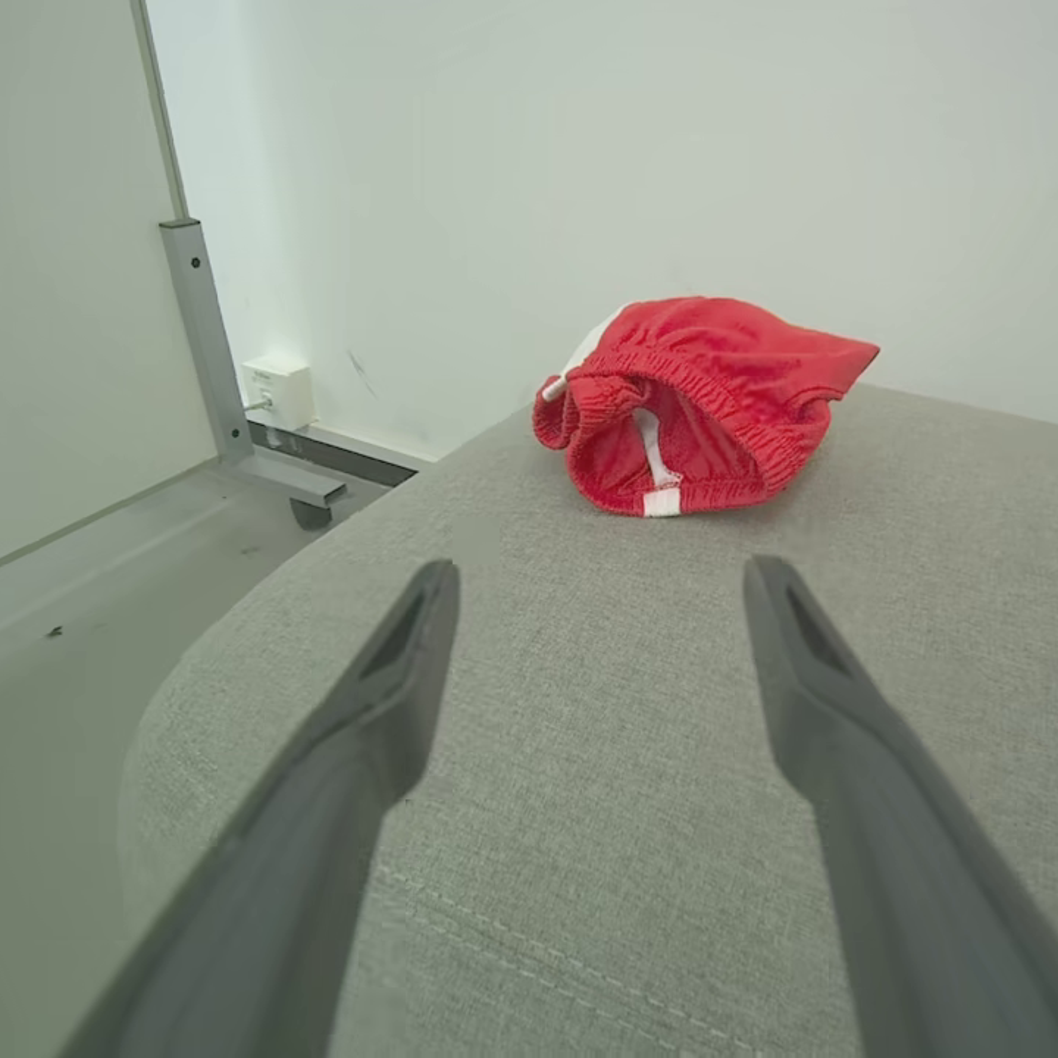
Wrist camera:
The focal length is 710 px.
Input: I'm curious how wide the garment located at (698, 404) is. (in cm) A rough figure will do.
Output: The garment located at (698, 404) is approximately 13 cm in width.
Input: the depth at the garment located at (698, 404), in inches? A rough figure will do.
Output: The range from the camera to the garment located at (698, 404) is 13 in.
